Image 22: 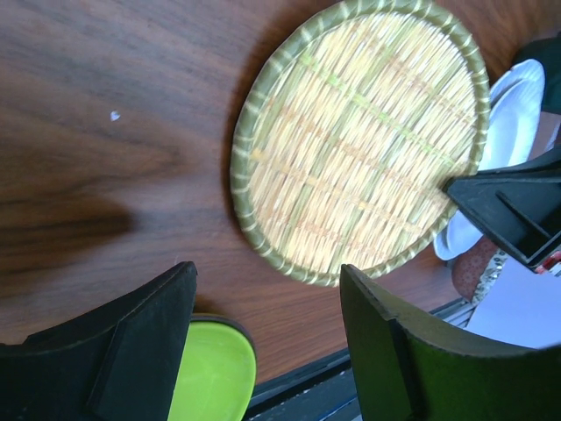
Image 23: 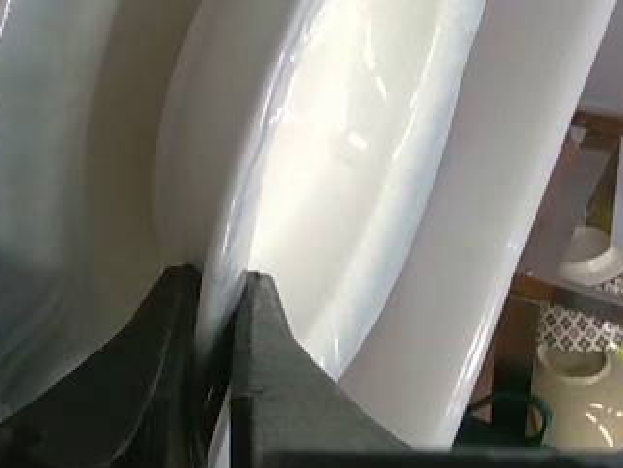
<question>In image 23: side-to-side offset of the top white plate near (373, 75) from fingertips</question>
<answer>43mm right, approximately.</answer>
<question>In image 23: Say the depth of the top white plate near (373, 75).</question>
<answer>225mm, roughly.</answer>
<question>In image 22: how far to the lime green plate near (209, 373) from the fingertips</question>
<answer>About 115mm from the lime green plate near (209, 373).</answer>
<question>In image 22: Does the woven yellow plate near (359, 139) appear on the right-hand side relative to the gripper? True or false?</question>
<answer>True.</answer>
